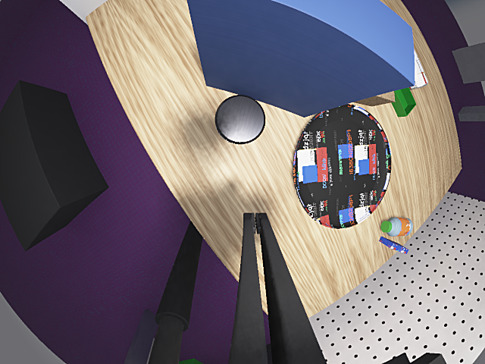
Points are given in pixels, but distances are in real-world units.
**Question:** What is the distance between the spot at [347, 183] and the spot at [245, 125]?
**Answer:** 0.25 m.

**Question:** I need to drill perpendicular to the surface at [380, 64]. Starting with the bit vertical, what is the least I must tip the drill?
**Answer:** 90 deg.

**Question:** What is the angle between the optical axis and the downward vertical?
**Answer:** 12 deg.

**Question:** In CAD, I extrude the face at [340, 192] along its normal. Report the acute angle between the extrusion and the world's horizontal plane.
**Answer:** 90 deg.

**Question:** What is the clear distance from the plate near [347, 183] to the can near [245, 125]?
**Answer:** 0.07 m.

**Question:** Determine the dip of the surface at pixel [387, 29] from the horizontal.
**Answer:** 0 deg.

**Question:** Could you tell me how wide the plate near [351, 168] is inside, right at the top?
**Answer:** 0.26 m.

